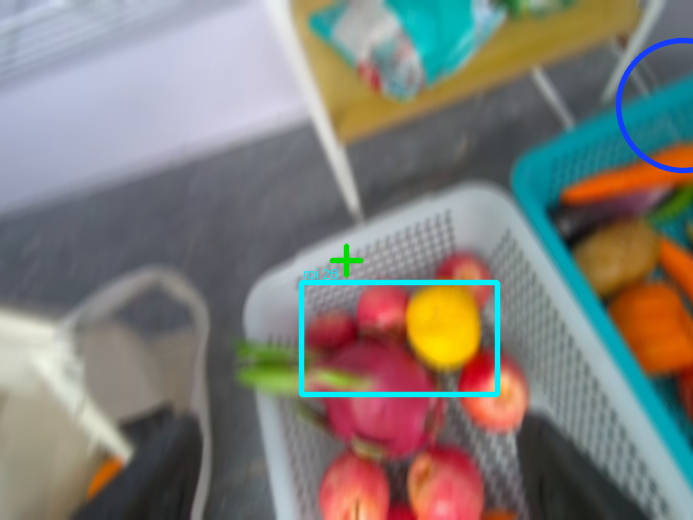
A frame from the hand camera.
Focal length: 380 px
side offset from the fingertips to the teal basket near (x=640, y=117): 26.4 centimetres right
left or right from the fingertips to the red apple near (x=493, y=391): right
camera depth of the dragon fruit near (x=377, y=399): 29.8 centimetres
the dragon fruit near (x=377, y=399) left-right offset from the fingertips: 1.8 centimetres right
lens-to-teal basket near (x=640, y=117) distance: 34.5 centimetres
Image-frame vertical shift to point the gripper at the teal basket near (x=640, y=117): up
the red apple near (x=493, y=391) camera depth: 31.6 centimetres
